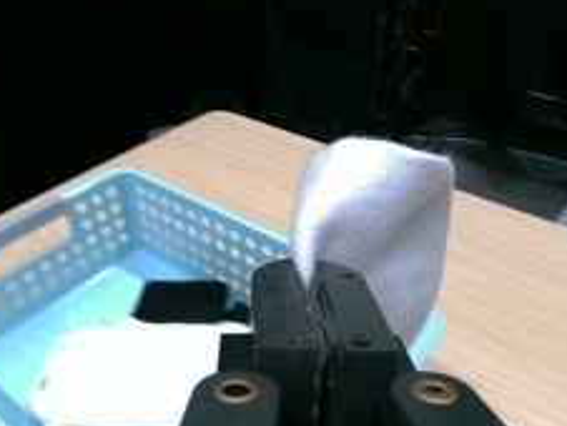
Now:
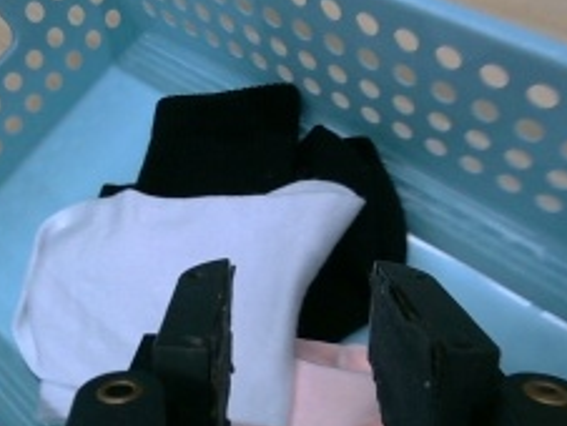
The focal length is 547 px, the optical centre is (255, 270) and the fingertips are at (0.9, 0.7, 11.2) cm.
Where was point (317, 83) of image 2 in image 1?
[238, 282]
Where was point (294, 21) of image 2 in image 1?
[232, 248]
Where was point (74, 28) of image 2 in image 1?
[102, 237]
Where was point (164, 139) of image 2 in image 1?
[147, 299]
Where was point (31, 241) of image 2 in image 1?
[47, 349]
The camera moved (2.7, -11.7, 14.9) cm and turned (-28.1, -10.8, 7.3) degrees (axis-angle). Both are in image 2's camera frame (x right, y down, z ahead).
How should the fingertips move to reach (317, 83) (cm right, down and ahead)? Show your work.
Match in image 1: (238, 282)
Lens distortion: small
Corrected for the turn = (238, 282) rotated by (28.1, 10.8, -7.3) degrees = (331, -14)
Shift in y = -14 − 83 = -97 px
Pixels from centre = -14 − 270 = -284 px
Depth = (focal length × move down − pixels from centre × move ahead) ÷ shift = (547 × (-11.7) − (-284) × 14.9) ÷ (-97) = (-6399.9 − (-4231.6)) ÷ (-97) = -2168.3 ÷ (-97) = 22.4 cm
Right of the camera = (x − centre x) × depth ÷ focal length = (317 − 255) × 22.4 ÷ 547 = 2.5 cm
Down from the camera = (y − centre y) × depth ÷ focal length = (83 − 270) × 22.4 ÷ 547 = -7.7 cm
From the fingertips = (right, down, depth) − fingertips = (2.5, -7.7, 22.4) − (0.9, 0.7, 11.2) = (1.6, -8.4, 11.2) cm
Between the fingers? no
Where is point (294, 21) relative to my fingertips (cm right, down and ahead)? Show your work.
Match in image 1: (232, 248)
Lens distortion: small
Corrected for the turn = (232, 248) rotated by (28.1, 10.8, -7.3) degrees = (320, -56)
Shift in y = -56 − 21 = -77 px
Pixels from centre = -56 − 270 = -326 px
Depth = (focal length × move down − pixels from centre × move ahead) ÷ shift = (547 × (-11.7) − (-326) × 14.9) ÷ (-77) = (-6399.9 − (-4857.4)) ÷ (-77) = -1542.5 ÷ (-77) = 20.0 cm
Right of the camera = (x − centre x) × depth ÷ focal length = (294 − 255) × 20.0 ÷ 547 = 1.4 cm
Down from the camera = (y − centre y) × depth ÷ focal length = (21 − 270) × 20.0 ÷ 547 = -9.1 cm
From the fingertips = (right, down, depth) − fingertips = (1.4, -9.1, 20.0) − (0.9, 0.7, 11.2) = (0.5, -9.8, 8.8) cm
Between the fingers? no
